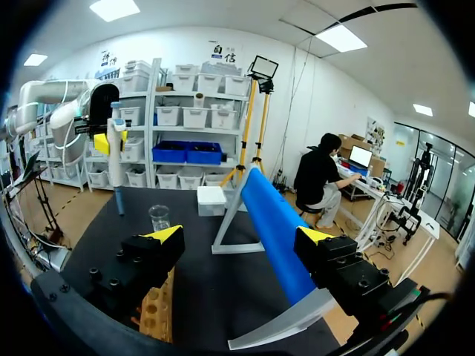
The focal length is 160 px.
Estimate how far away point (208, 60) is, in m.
1.83
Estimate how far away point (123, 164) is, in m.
1.86
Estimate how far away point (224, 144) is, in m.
2.37
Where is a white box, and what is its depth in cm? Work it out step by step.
Position in the image: (211, 199)
Endpoints: (197, 201), (225, 201)
Apparent size = 225 - 197 = 28 px
Real size ~ 10.4 cm
Depth = focal length * real size / apparent size = 160 * 10.4 / 28 = 59.4 cm
